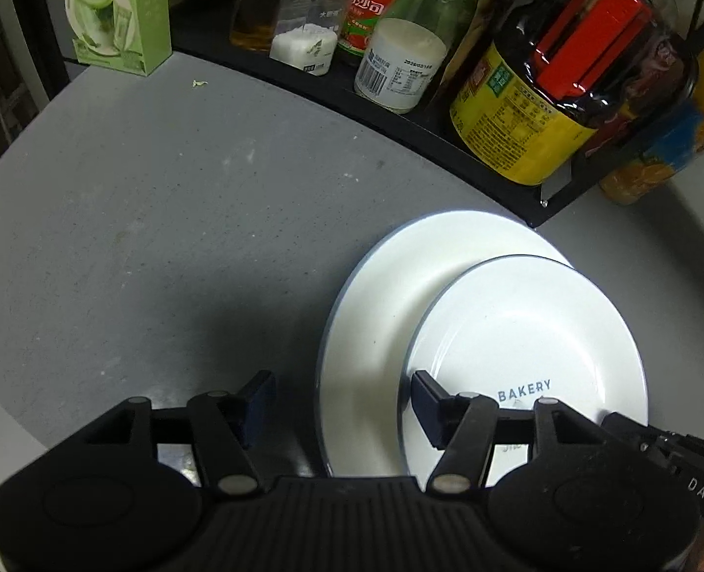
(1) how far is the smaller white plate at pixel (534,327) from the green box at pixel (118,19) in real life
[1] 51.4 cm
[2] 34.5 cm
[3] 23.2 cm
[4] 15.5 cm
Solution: [2]
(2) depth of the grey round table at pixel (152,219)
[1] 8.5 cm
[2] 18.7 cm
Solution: [2]
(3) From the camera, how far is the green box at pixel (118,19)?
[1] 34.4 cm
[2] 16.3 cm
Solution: [2]
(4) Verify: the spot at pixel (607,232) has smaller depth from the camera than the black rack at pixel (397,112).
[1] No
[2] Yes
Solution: [1]
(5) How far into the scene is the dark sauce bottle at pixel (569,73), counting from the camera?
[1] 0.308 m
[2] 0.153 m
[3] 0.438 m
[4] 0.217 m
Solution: [2]
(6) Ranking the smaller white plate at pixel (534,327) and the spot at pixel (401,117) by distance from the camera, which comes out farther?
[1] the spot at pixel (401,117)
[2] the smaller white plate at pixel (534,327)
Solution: [1]
